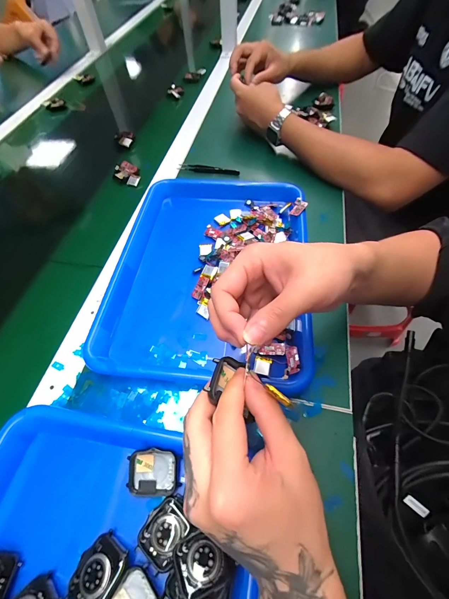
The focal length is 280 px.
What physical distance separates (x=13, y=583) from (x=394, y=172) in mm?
607

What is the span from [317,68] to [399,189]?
1.377ft

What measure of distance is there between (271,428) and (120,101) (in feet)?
4.03

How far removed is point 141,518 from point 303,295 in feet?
0.78

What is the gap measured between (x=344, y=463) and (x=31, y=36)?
3.817 ft

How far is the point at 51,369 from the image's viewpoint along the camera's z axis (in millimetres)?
325

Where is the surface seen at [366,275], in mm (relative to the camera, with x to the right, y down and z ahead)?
(122, -20, 240)

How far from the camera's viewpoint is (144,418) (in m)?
0.29

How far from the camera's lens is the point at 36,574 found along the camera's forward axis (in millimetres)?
230

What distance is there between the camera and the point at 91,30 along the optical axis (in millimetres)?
839

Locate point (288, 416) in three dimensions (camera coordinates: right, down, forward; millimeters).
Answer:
(66, 122, 292)

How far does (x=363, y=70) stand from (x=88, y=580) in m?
0.98

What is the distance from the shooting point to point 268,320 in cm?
19.5

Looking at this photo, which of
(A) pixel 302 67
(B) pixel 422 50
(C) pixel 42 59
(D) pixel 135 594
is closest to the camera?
(D) pixel 135 594

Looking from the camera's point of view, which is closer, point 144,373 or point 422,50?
point 144,373

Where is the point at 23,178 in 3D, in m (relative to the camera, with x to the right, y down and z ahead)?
(-0.744, -0.449, 1.040)

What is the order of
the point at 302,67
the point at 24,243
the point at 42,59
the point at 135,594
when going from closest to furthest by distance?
the point at 135,594 → the point at 302,67 → the point at 42,59 → the point at 24,243

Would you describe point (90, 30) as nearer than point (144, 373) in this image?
No

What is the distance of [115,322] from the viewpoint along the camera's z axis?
34.0 centimetres

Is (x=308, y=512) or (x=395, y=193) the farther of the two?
(x=395, y=193)

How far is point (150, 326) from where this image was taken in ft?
1.15

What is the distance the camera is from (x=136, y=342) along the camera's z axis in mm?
335

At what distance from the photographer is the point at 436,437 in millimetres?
321
